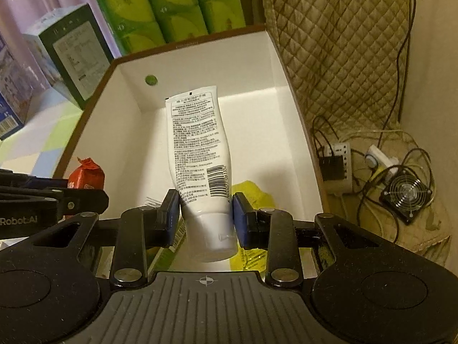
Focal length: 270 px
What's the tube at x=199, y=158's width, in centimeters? about 3.3 centimeters
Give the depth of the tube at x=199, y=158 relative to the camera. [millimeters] about 159 millimeters
